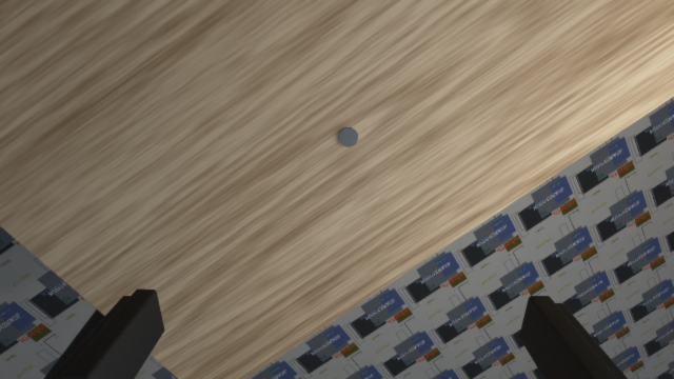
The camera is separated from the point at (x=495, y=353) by 5 feet.
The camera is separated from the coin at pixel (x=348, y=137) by 1 foot.
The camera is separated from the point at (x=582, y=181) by 4 feet.
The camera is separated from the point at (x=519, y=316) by 5 feet.
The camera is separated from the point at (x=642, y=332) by 5 feet.
